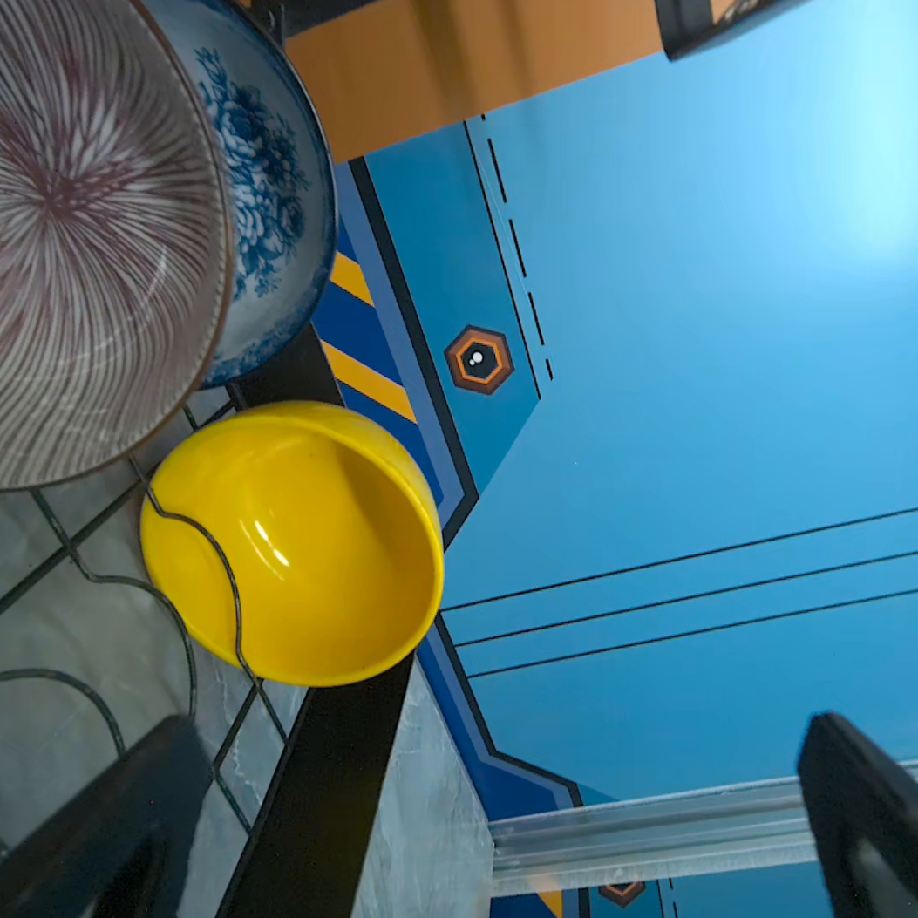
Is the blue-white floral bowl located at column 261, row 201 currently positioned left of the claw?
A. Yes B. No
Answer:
A
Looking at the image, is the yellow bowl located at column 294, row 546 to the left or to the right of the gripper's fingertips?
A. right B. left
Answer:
B
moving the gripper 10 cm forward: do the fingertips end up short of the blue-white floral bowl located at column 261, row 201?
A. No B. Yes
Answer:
B
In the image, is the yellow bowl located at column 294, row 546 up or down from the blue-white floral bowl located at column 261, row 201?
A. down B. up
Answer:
A
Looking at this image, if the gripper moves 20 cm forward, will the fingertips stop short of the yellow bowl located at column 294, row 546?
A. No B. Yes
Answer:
A
